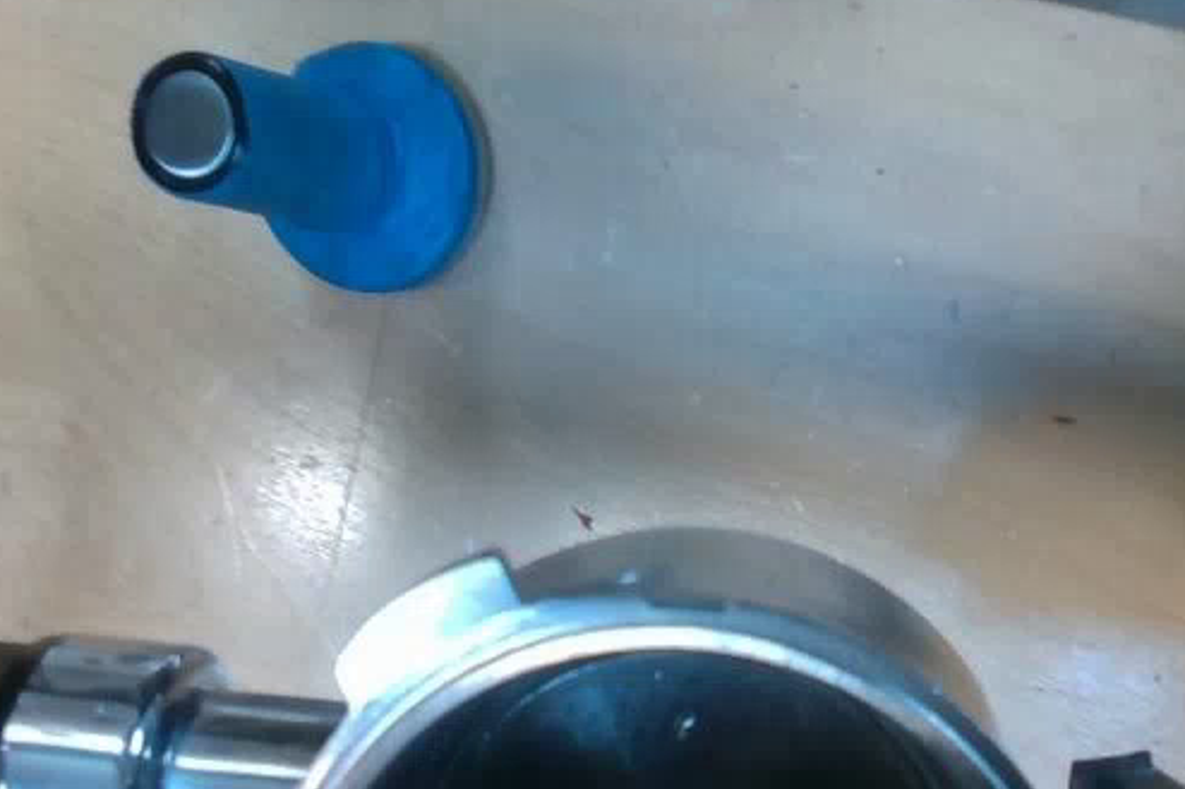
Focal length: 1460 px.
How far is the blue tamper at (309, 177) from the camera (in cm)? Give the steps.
True size ≈ 4.4 cm
Edge pixels: (309, 56), (309, 272)
Size in pixels = 272 − 56 = 216 px
Depth = focal length × true size / size in pixels = 1460 × 4.4 / 216 = 29.7 cm
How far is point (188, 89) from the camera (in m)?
0.25
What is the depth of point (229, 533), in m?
0.34
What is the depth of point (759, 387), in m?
0.30
